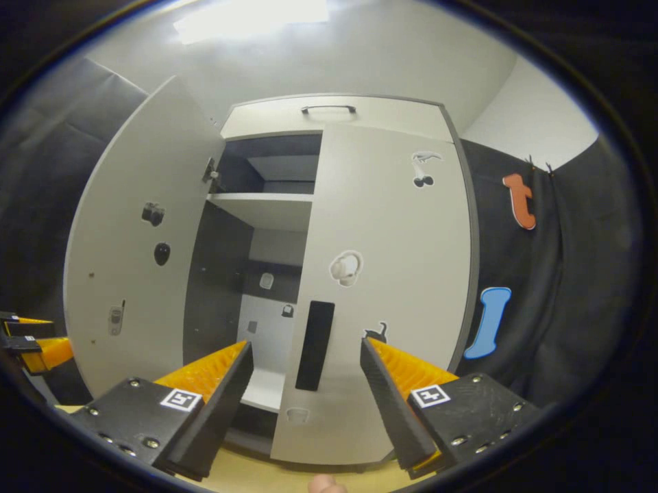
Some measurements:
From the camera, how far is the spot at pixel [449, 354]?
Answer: 26.5 centimeters
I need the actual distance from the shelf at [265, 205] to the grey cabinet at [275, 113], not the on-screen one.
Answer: 24.2 centimeters
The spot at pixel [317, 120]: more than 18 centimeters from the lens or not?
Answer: Yes
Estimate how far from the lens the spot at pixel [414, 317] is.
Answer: 27.7 centimeters
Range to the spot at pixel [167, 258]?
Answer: 27.0 centimeters
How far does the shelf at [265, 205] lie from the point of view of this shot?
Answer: 41.4 centimeters
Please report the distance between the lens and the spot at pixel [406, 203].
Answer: 31.3 centimeters
